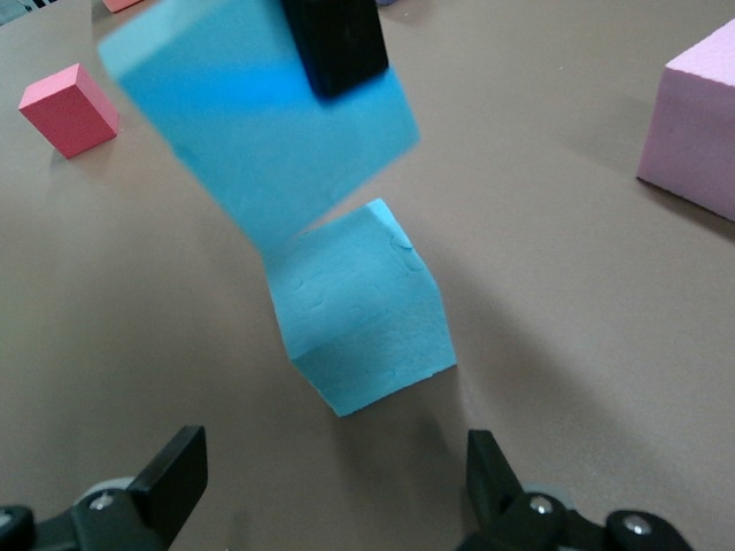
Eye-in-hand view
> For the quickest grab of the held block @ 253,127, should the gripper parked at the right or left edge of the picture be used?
Left.
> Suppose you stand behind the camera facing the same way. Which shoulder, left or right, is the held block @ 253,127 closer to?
Left.
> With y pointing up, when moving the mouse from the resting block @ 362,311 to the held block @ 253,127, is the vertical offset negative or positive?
Positive.
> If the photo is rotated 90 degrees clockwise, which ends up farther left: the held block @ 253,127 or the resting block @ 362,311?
The resting block.
